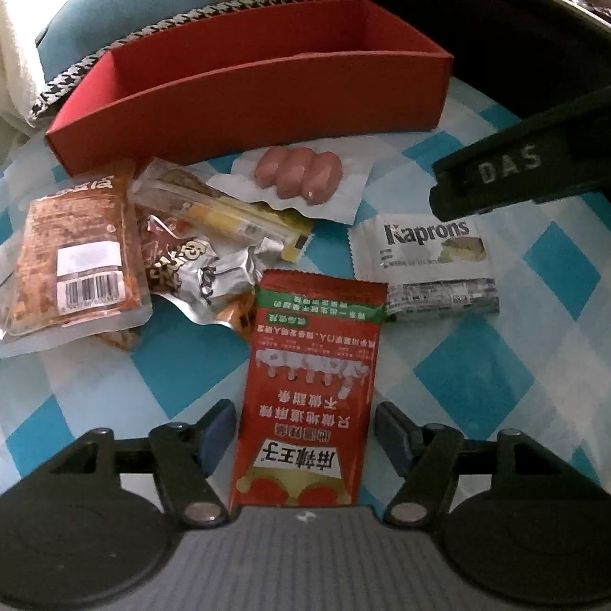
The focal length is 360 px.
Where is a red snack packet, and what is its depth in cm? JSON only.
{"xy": [314, 348], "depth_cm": 15.8}
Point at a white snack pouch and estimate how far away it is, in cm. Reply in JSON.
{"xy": [434, 266], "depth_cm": 17.8}
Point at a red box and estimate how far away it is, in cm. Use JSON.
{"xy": [220, 85], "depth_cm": 18.0}
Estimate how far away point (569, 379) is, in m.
0.173
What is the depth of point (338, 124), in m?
0.228
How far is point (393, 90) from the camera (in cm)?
20.3
